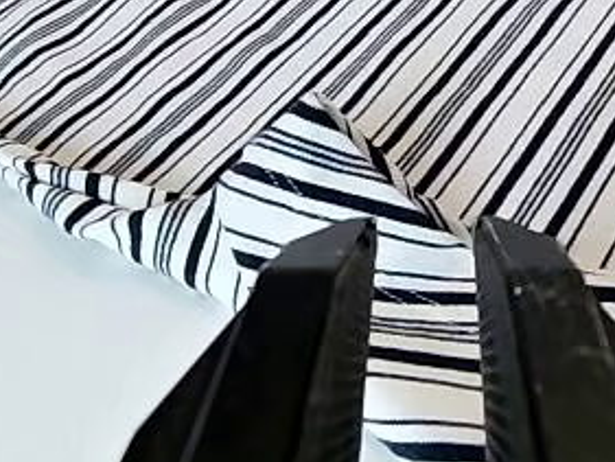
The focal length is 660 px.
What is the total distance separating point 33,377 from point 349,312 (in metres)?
0.122

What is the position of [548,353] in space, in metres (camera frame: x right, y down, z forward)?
(0.023, 0.012, 0.062)

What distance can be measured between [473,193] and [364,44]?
79mm

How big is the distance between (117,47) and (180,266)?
0.109 m

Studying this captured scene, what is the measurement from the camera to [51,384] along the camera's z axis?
17.5 cm

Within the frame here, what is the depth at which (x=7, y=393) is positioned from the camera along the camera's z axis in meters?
0.176

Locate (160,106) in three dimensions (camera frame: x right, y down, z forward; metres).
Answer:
(-0.047, -0.041, 0.231)

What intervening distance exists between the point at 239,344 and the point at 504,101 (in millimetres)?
158

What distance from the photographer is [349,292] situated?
79mm

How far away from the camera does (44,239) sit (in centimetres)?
20.0

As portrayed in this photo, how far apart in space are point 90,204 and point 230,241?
1.85 inches

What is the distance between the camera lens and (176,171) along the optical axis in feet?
0.696

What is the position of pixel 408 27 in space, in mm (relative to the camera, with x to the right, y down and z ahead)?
(36, -73, 233)

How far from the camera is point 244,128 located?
0.715ft

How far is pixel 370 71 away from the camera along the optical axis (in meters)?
0.223

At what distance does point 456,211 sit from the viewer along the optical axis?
0.180 metres

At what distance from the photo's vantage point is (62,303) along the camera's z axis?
18.7 centimetres

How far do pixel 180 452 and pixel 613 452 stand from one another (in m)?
0.038
